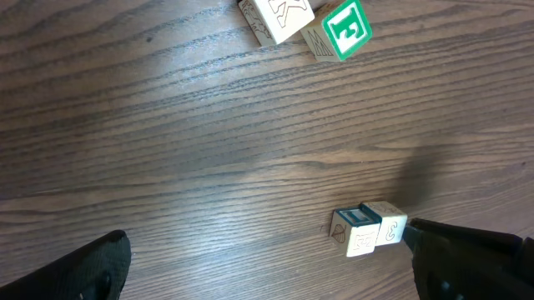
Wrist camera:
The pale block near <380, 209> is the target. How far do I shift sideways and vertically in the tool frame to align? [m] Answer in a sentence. In the gripper's own frame, pointing the fingers straight at the pale block near <380, 209> calls for a shift of 0.107 m to the right and 0.090 m down.
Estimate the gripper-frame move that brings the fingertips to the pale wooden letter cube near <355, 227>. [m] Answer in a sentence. Using the gripper's own axes, the move from the fingertips to the pale wooden letter cube near <355, 227> is 0.074 m to the right, 0.086 m down and 0.105 m forward.
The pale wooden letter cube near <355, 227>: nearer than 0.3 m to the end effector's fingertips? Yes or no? Yes.
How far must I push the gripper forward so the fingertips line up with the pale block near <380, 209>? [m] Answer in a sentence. For the fingertips to be even with the pale block near <380, 209>, the arm must advance 0.134 m.
